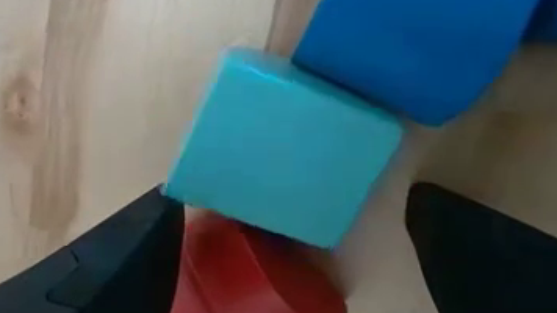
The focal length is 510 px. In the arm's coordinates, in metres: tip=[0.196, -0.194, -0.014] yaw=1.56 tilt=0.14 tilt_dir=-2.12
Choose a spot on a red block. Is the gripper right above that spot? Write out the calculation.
Red block: pixel (243, 312)
Going straight down, the gripper lands at: (293, 207)
Offset right in the picture ≈ -0.009 m
Offset up in the picture ≈ -0.010 m
Picture right, in the arm's axes = (cos(yaw), sin(yaw)) = (cos(1.56), sin(1.56)) = (0.011, 1.000)
Picture up, in the arm's axes = (-sin(yaw), cos(yaw)) = (-1.000, 0.011)
Move = offset right · picture right + offset up · picture up = -0.009 · (0.011, 1.000) + (-0.010) · (-1.000, 0.011) = (0.010, -0.009) m
New position = tip + move = (0.196, -0.194) + (0.010, -0.009) = (0.206, -0.203) m
Length of the move = √(0.010² + (-0.009)²) = 0.013 m
Lined up (within 0.02 m)? 0.013 < 0.02, so yes
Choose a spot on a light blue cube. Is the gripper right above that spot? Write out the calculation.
Light blue cube: pixel (283, 151)
Going straight down, the gripper lands at: (293, 207)
Offset right in the picture ≈ -0.001 m
Offset up in the picture ≈ 0.021 m
Picture right, in the arm's axes = (cos(yaw), sin(yaw)) = (cos(1.56), sin(1.56)) = (0.011, 1.000)
Picture up, in the arm's axes = (-sin(yaw), cos(yaw)) = (-1.000, 0.011)
Move = offset right · picture right + offset up · picture up = -0.001 · (0.011, 1.000) + 0.021 · (-1.000, 0.011) = (-0.021, -0.001) m
New position = tip + move = (0.196, -0.194) + (-0.021, -0.001) = (0.175, -0.195) m
Length of the move = √((-0.021)² + (-0.001)²) = 0.021 m
Lined up (within 0.02 m)? 0.021 ≥ 0.02, so no
